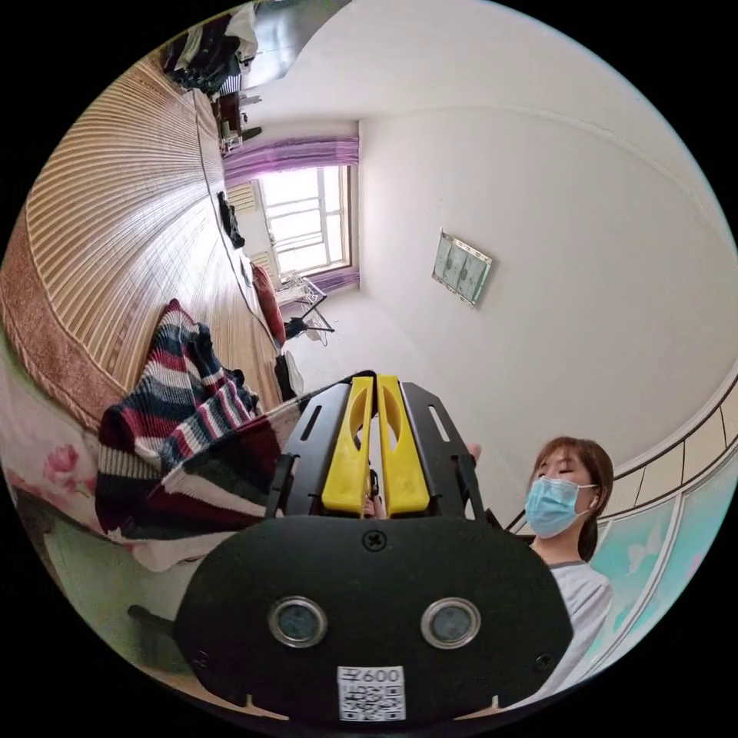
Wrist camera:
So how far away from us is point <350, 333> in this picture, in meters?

Roughly 5.399m from the viewpoint.

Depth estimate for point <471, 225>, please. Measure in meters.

I'd estimate 2.602m.

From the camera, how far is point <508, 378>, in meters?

3.206m from the camera.

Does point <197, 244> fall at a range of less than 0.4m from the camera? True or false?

False

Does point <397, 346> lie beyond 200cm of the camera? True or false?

True

